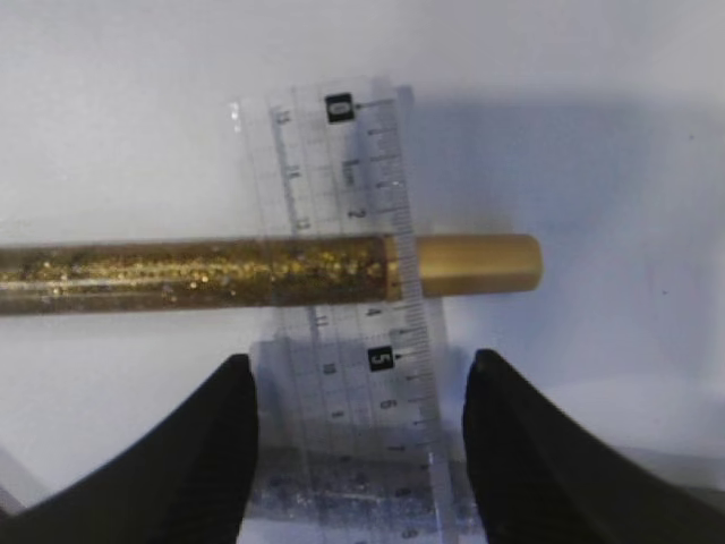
1. Is the gold glitter glue pen near (205, 275) nearer than 0.2 m to the camera or not?
yes
2. Depth of the point at (236, 345) from the viewer in metres? Answer in a sentence.
The camera sees the point at (236, 345) at a depth of 0.129 m.
3. Which is further into the scene, the point at (540, 77) or the point at (151, 511)? Answer in a sentence.
Of the point at (540, 77) and the point at (151, 511), the one sitting further away is the point at (540, 77).
4. Estimate depth: the point at (650, 235). (Unit: metres) Answer in a sentence.
The point at (650, 235) lies at roughly 0.133 m from the camera.
5. Distance of the point at (341, 297) from the lens in metres? Answer in a sentence.
In camera coordinates, the point at (341, 297) has a depth of 0.118 m.
6. The point at (387, 346) — depth in metres? Answer in a sentence.
The camera is separated from the point at (387, 346) by 0.129 m.
7. What's the distance to the point at (100, 47) from the camera position in metres? Answer in a sentence.
From the lens, the point at (100, 47) is about 0.117 m away.
